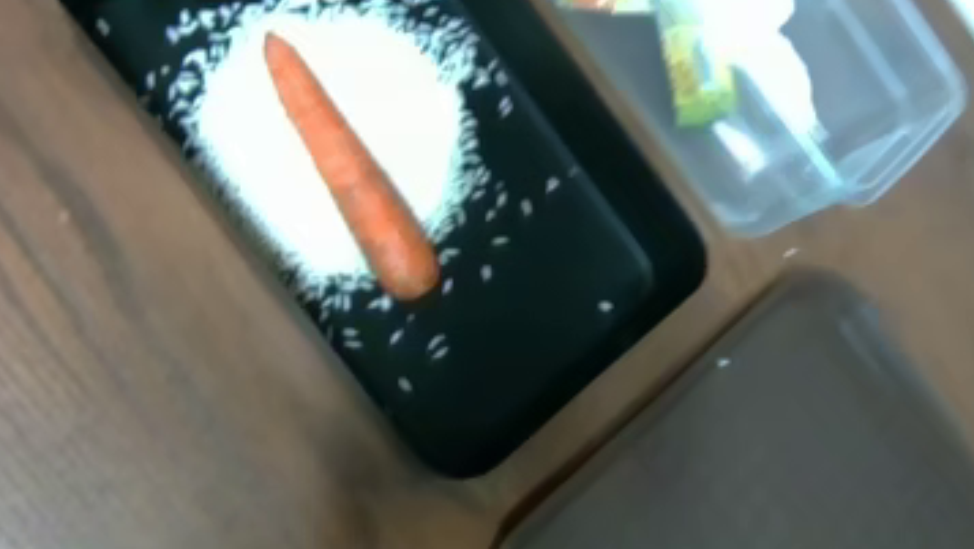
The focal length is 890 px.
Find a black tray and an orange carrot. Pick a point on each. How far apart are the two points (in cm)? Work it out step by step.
Black tray: pixel (596, 263), depth ≈ 46.2 cm
Orange carrot: pixel (388, 236), depth ≈ 38.6 cm
Offset across the image ≈ 8.8 cm
Depth offset = 46.2 - 38.6 = 7.6 cm
Straight-line distance = sqrt(offset across the image^2 + depth offset^2) = sqrt(8.8^2 + 7.6^2) = 11.6 cm
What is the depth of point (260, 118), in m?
0.397
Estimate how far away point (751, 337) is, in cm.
49.9
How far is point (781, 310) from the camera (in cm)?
51.5
